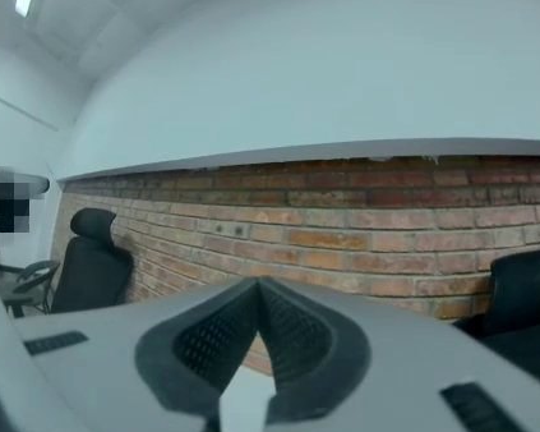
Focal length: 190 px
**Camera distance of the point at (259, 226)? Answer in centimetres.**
roughly 64.0cm

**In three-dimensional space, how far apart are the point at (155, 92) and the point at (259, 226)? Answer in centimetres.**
roughly 100.6cm

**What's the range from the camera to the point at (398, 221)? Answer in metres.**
roughly 0.486m

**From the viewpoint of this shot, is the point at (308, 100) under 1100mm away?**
yep

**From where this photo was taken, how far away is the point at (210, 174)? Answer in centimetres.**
roughly 76.1cm

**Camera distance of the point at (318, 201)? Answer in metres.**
roughly 0.579m

